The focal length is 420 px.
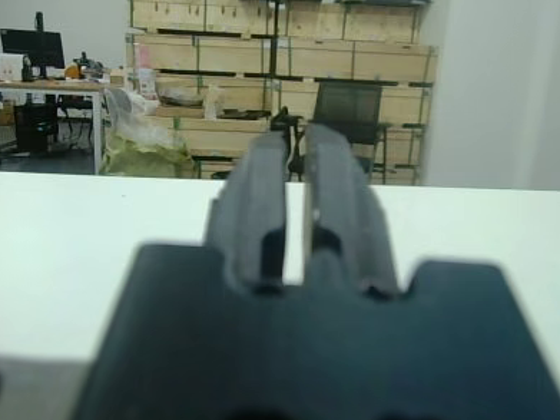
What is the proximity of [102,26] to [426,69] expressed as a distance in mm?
3269

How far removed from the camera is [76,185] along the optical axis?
64.9 centimetres

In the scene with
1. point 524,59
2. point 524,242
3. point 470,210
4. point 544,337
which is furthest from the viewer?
point 524,59

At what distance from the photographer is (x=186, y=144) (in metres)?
2.798

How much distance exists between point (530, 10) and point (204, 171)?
224.1 centimetres

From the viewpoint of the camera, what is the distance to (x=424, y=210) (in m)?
0.618

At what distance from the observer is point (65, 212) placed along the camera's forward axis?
538mm

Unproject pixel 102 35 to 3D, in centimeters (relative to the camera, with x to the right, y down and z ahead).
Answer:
(-180.0, -177.2, 420.9)

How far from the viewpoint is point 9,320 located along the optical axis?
32.6 centimetres

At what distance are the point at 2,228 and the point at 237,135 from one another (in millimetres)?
2346

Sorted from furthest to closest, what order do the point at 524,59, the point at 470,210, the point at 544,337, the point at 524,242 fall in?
1. the point at 524,59
2. the point at 470,210
3. the point at 524,242
4. the point at 544,337

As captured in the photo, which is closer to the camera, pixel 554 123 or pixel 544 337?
pixel 544 337

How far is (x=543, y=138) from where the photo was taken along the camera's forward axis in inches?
99.64

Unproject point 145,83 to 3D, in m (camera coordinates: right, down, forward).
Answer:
(-0.925, -0.867, 2.873)

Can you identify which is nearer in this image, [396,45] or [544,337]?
[544,337]

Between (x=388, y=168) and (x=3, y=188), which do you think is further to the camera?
(x=388, y=168)

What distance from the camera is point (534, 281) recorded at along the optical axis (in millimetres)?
412

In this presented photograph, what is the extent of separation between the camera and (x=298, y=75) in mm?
2845

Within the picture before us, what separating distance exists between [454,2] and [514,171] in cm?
112.1

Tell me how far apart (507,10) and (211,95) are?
6.416ft

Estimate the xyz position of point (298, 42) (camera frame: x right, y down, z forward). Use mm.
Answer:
(126, -1143, 2793)

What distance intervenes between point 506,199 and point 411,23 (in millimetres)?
2533

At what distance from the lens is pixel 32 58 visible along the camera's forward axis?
357.9 cm
